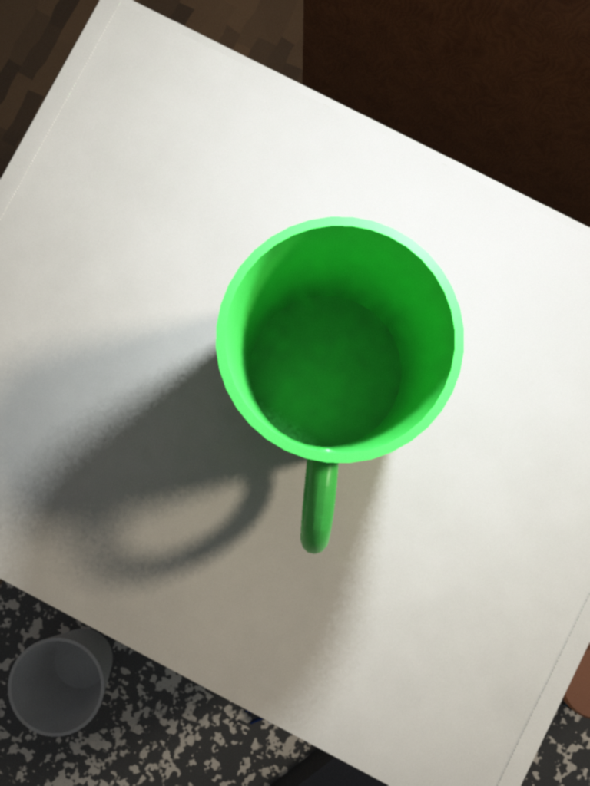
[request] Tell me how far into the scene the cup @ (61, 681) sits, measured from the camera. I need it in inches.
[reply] 26.7 inches
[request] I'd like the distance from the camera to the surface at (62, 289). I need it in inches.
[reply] 12.8 inches
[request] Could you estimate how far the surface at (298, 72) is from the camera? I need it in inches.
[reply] 53.0 inches
